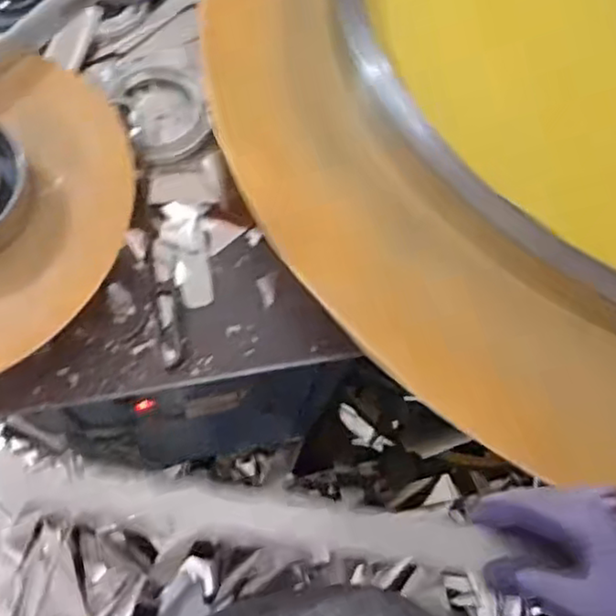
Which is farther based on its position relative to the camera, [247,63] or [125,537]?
[125,537]

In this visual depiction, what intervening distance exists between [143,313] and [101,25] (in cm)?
38.2

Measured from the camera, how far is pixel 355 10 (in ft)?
2.303

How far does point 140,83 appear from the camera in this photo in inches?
29.02

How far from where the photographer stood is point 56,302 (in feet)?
1.996

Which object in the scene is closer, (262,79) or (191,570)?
(262,79)

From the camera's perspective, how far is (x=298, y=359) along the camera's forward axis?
0.670m

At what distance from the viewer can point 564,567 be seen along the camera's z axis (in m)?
0.422

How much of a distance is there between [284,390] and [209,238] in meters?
0.698

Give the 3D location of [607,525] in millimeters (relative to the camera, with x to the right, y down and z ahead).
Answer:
(164, 118, 411)

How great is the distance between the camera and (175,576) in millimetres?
1246

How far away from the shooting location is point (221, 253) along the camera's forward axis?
0.687 metres

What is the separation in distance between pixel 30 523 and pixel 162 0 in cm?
96.5

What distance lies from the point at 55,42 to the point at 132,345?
1.230ft

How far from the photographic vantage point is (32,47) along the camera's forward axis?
2.220 feet

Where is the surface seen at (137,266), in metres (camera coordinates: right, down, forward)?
(-0.181, -0.045, 0.676)

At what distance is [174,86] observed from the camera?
0.743 metres

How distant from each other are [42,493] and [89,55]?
859mm

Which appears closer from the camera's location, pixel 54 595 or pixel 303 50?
pixel 303 50

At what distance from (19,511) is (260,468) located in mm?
457

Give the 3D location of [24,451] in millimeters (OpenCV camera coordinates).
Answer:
(-554, 274, 1281)

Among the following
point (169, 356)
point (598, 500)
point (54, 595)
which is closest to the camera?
point (598, 500)

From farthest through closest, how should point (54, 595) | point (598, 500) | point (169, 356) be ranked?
point (54, 595) > point (169, 356) > point (598, 500)
